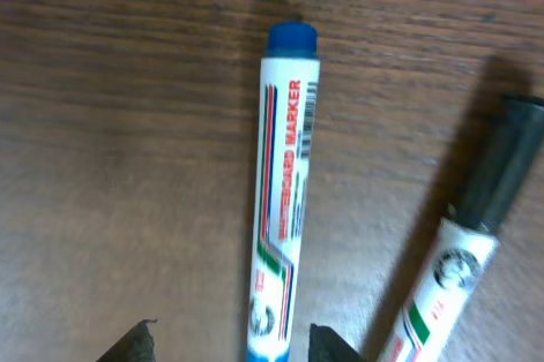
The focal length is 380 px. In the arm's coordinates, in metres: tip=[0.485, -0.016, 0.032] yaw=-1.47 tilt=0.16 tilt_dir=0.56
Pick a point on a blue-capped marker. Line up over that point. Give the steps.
Blue-capped marker: at (289, 69)
Going straight down, the gripper lands at: (241, 272)
Error right in the picture ~ 0.013 m
Error up in the picture ~ 0.066 m
Picture right, in the arm's axes = (cos(yaw), sin(yaw)) = (cos(-1.47), sin(-1.47)) = (0.101, -0.995)
Picture up, in the arm's axes = (-sin(yaw), cos(yaw)) = (0.995, 0.101)
Move = error right * picture right + error up * picture up = 0.013 * (0.101, -0.995) + 0.066 * (0.995, 0.101) = (0.067, -0.006) m
Target = tip + move = (0.485, -0.016) + (0.067, -0.006) = (0.552, -0.022) m
Length of the move = sqrt(0.067**2 + (-0.006)**2) = 0.067 m
Lined up before moving (within 0.02 m)? 0.067 >= 0.02, so no
